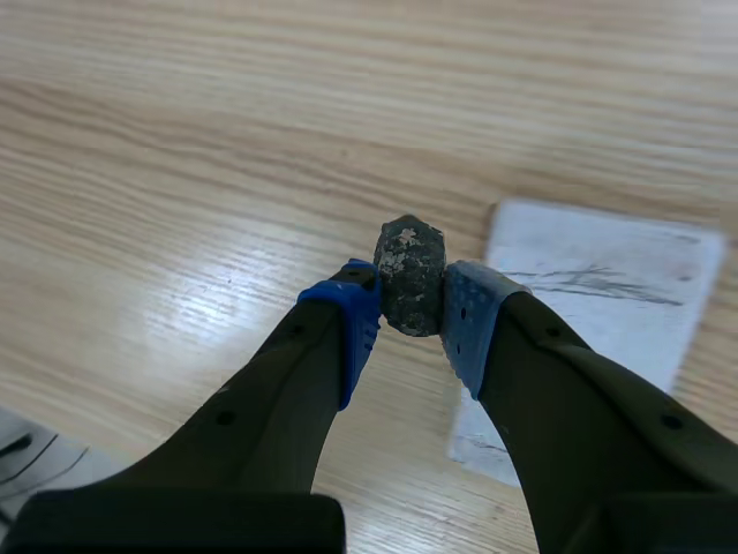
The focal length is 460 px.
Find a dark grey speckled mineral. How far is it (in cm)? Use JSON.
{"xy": [411, 272], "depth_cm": 13.8}
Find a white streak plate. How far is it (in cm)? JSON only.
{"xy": [589, 309], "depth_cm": 13.6}
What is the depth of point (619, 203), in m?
0.137
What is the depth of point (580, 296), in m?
0.136
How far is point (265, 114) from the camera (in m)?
0.171
